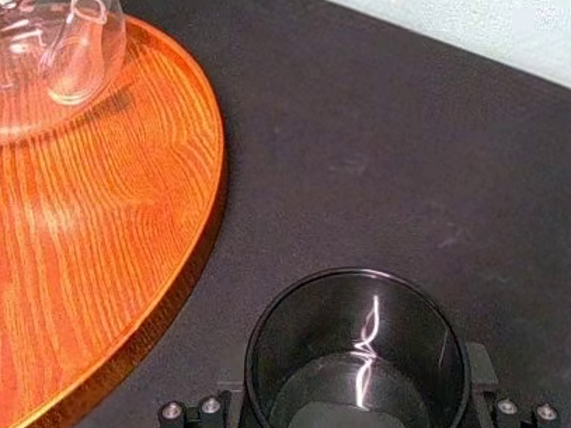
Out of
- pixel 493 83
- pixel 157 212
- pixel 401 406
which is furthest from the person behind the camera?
pixel 493 83

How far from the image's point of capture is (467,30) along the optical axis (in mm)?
348

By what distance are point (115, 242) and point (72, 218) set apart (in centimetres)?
2.9

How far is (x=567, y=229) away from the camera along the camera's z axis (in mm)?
258

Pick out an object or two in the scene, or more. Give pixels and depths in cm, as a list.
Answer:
- tray (39, 258): 26.4 cm

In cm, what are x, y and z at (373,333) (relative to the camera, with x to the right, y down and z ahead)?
(3.2, 4.2, 19.6)

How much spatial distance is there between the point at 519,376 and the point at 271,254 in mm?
119

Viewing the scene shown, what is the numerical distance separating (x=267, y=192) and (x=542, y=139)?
157mm

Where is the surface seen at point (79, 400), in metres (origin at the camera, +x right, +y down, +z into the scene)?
(-0.075, 0.068, 0.211)

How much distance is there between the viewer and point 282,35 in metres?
0.379

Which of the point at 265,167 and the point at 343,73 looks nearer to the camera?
the point at 265,167

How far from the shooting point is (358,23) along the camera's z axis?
0.385 metres

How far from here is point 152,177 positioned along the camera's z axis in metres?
0.292

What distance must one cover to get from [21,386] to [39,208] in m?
0.094

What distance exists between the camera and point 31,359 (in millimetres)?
232

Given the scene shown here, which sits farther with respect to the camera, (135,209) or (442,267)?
(135,209)

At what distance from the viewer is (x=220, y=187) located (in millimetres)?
277

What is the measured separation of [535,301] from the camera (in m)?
0.234
